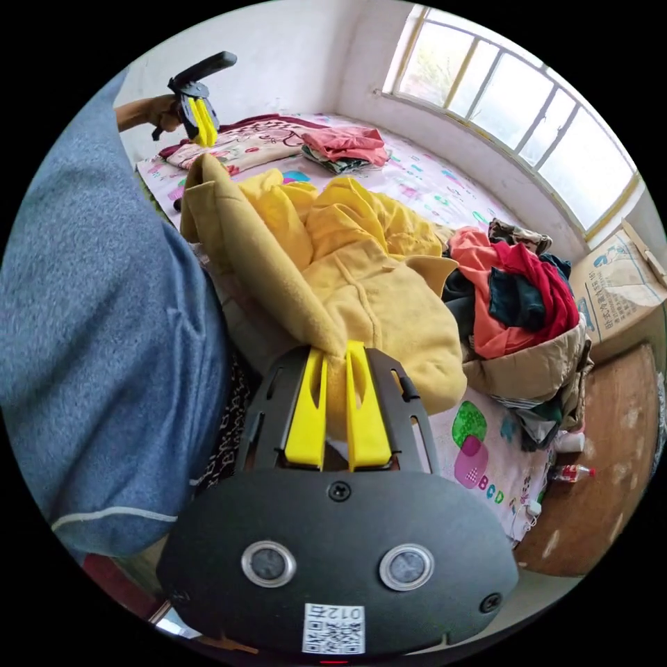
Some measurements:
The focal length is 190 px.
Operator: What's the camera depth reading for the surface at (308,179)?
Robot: 666 millimeters
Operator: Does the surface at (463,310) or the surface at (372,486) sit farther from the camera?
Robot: the surface at (463,310)
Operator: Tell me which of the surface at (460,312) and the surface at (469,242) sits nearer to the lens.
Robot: the surface at (460,312)
